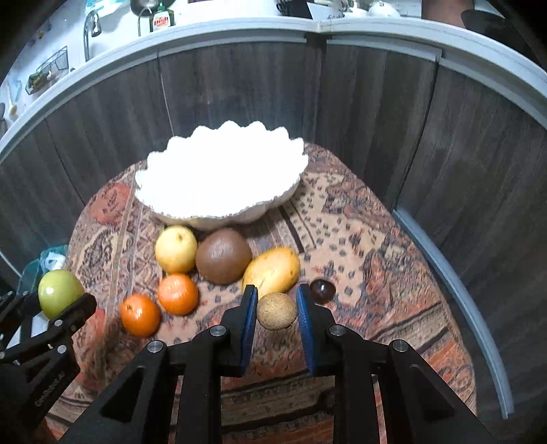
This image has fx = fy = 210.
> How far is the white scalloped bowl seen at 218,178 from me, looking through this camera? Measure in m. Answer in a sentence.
From the lens, the white scalloped bowl seen at 218,178 is about 0.370 metres away.
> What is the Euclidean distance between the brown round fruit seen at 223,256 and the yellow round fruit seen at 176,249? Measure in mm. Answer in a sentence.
The distance separating the brown round fruit seen at 223,256 and the yellow round fruit seen at 176,249 is roughly 53 millimetres.
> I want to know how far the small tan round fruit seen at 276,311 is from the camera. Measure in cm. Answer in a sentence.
The small tan round fruit seen at 276,311 sits 10.7 centimetres from the camera.
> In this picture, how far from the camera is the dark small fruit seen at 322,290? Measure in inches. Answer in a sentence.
From where the picture was taken, the dark small fruit seen at 322,290 is about 8.2 inches away.
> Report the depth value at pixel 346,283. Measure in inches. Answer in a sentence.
Pixel 346,283 sits 9.2 inches from the camera.
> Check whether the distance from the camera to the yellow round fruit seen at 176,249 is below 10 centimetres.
no
